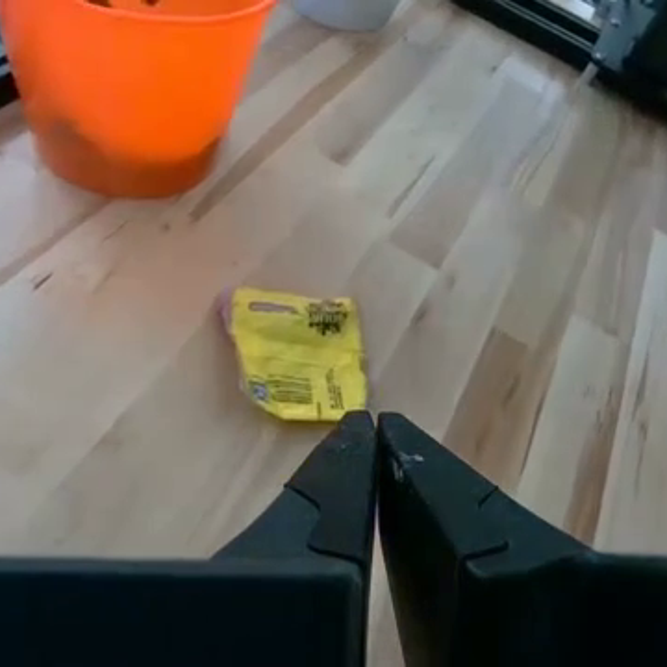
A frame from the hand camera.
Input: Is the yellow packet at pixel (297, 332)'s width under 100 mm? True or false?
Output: true
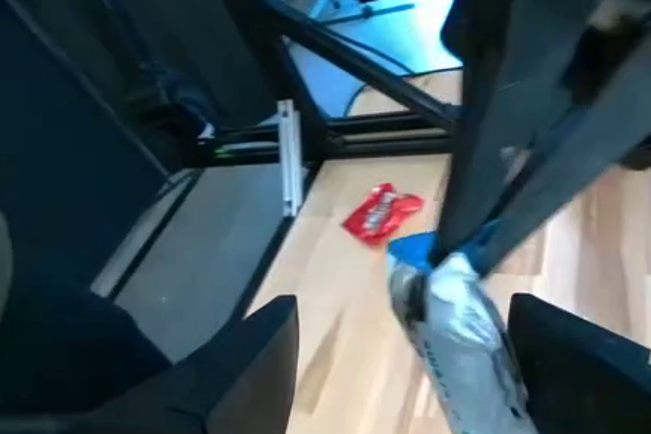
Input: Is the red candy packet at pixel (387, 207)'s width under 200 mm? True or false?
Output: true
